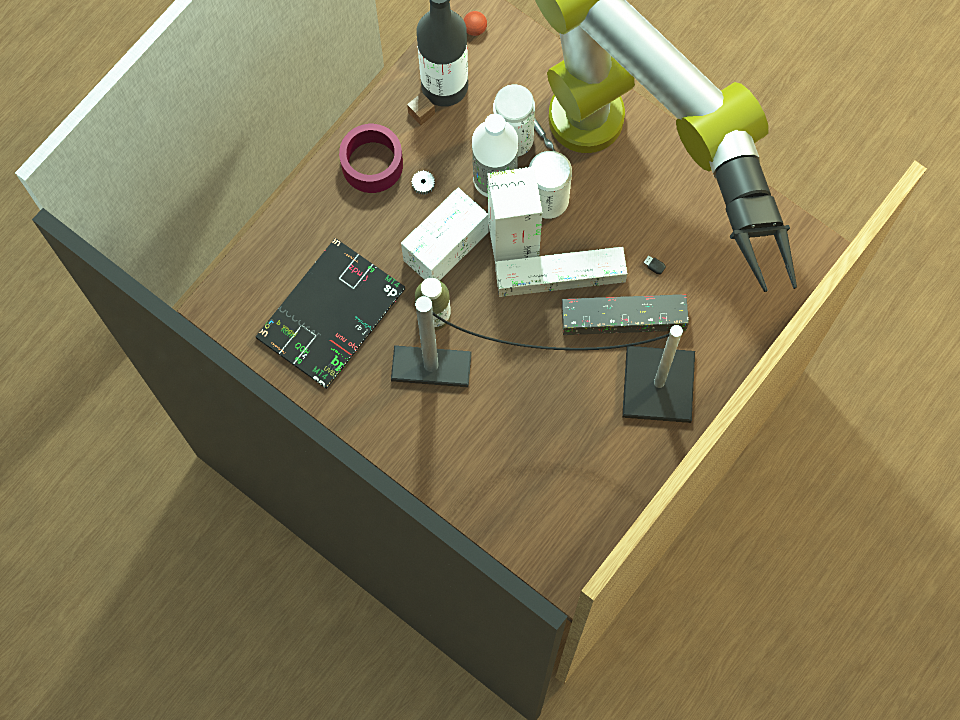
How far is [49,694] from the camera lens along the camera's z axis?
318.7cm

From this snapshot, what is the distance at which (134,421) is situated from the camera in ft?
10.939

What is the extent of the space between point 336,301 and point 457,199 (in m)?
0.245

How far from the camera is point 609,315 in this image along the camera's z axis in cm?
265.9

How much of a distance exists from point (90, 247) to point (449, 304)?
676 mm

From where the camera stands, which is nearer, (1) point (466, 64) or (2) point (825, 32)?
(1) point (466, 64)

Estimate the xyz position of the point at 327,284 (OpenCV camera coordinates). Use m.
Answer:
(-0.237, -0.117, 2.704)

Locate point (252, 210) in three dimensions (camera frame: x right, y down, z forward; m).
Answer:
(-0.448, -0.295, 3.434)

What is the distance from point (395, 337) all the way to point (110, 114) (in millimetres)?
553

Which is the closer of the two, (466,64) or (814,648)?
(466,64)

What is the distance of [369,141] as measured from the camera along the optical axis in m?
2.779

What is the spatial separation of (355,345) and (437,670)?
79.5 centimetres

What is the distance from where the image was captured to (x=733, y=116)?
2490 mm

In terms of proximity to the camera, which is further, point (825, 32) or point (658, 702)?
point (825, 32)

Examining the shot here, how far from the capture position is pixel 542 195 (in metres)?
2.652

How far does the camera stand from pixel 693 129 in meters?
2.495

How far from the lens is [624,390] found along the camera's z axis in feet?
8.691
